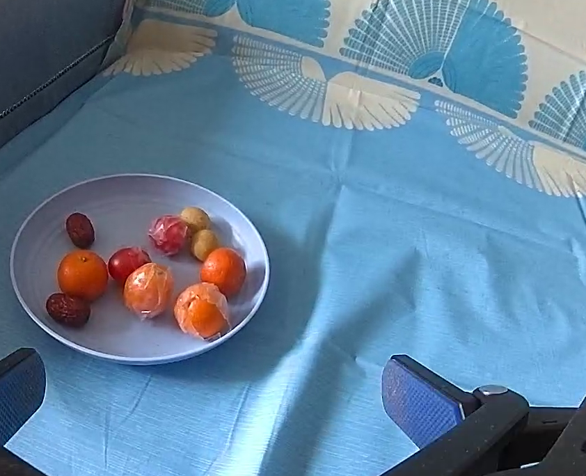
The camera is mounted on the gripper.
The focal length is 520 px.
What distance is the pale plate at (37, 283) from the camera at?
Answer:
13.6 inches.
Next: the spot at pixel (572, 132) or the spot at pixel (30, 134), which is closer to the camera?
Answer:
The spot at pixel (30, 134).
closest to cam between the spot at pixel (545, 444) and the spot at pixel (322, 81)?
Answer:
The spot at pixel (545, 444).
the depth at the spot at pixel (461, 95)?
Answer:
27.7 inches.
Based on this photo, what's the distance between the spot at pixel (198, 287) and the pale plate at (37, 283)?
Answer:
4.7 inches.
